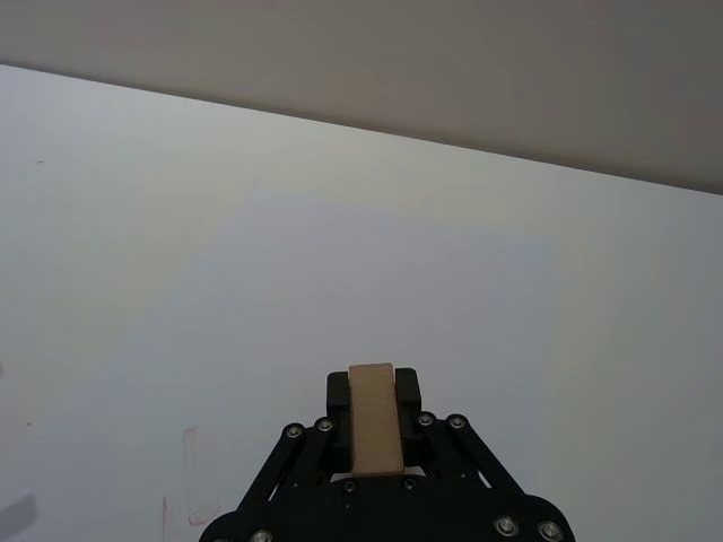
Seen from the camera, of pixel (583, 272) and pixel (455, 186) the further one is pixel (455, 186).
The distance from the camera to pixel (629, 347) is 22.1 centimetres.
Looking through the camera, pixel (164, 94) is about 44.8 centimetres away.
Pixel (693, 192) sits 30.1 centimetres from the camera.
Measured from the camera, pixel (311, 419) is 20.2 centimetres away.
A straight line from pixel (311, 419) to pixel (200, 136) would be 28.4 centimetres long.
